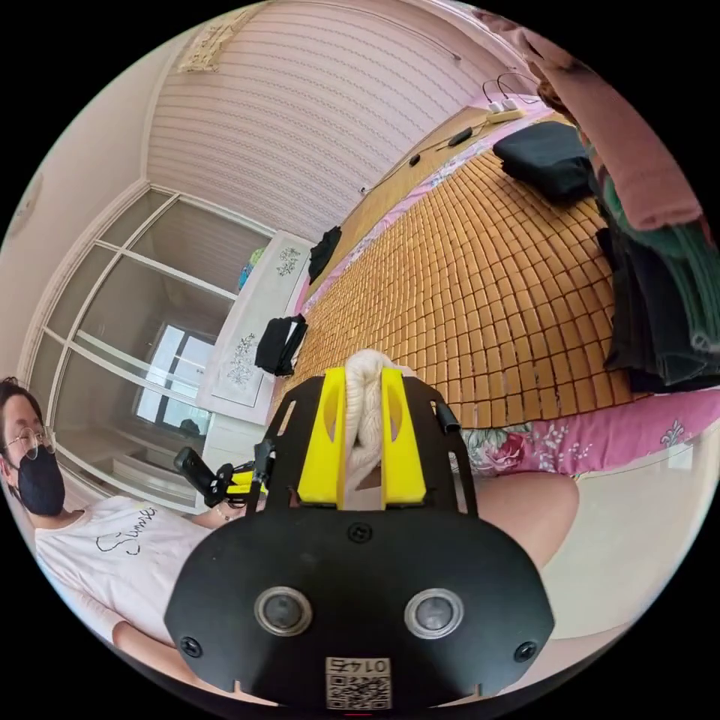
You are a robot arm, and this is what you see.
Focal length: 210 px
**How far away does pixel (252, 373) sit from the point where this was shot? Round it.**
140 cm

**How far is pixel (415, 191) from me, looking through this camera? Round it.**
69 cm

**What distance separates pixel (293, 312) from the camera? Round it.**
166 cm

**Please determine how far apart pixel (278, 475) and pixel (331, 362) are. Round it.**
68 cm

